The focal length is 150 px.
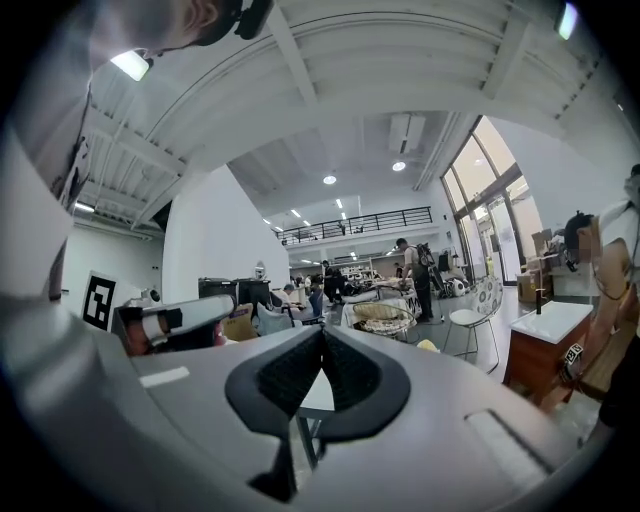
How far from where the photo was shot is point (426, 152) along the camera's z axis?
4.61 m

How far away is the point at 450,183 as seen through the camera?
4.50 m

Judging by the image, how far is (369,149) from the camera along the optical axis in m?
5.30

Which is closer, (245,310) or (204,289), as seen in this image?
(204,289)

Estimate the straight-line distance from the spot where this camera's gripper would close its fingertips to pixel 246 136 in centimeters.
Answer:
188.3

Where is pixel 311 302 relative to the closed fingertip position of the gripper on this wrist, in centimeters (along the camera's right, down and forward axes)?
(-19.9, 77.7, 225.8)

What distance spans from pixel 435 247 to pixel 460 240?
152.9cm

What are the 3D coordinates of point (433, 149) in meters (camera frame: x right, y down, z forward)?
(3.848, -3.595, 4.009)

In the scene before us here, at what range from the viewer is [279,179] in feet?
22.52

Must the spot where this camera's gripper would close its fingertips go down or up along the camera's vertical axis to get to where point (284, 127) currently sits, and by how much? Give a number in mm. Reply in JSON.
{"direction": "up", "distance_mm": 1259}

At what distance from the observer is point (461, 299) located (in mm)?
2889

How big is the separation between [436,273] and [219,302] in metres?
2.80

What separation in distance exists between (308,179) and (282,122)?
651.1cm

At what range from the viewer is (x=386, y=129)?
4.30 m

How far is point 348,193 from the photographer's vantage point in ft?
23.31

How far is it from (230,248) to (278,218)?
236.05 inches

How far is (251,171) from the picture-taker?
19.645 ft

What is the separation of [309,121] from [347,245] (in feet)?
19.75

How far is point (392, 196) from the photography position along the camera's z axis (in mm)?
6870

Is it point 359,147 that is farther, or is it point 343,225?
point 343,225

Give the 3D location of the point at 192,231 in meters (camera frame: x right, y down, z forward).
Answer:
(-1.485, -0.225, 1.375)

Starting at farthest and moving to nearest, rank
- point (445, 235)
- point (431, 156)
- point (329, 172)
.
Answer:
point (329, 172), point (445, 235), point (431, 156)

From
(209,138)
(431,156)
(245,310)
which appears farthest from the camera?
(431,156)

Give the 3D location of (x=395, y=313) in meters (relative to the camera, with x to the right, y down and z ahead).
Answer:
(0.697, 0.609, 1.335)

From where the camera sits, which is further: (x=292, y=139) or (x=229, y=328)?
(x=292, y=139)

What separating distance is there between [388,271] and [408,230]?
2693 millimetres

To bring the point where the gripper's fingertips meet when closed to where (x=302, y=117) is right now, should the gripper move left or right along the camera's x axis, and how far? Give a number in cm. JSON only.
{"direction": "left", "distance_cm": 19.4}
